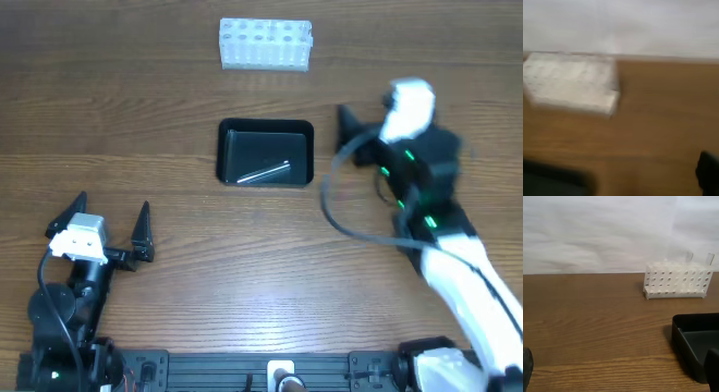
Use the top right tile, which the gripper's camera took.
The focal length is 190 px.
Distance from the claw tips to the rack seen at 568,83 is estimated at 0.27 meters.
